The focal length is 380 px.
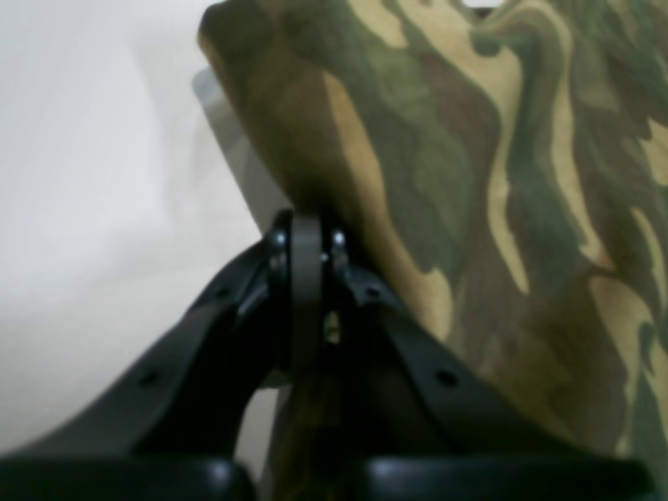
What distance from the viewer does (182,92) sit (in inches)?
4.96

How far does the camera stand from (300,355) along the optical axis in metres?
0.100

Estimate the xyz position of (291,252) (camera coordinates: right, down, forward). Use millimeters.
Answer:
(-11, 1, 98)

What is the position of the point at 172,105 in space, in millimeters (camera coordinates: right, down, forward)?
(-55, -49, 124)

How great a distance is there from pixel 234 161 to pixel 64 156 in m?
0.054

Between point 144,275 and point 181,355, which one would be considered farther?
point 144,275

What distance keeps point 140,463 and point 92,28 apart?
145mm

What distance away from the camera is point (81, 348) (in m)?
0.105

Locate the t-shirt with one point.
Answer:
[511, 209]

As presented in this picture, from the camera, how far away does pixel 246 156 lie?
0.127 meters

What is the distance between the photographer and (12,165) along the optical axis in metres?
0.111

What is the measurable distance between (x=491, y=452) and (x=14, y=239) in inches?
5.30

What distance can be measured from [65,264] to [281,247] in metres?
0.070

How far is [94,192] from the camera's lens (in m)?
0.114

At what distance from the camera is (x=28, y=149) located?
0.113 metres

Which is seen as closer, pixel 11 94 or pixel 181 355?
pixel 181 355

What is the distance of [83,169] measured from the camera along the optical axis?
0.115 metres
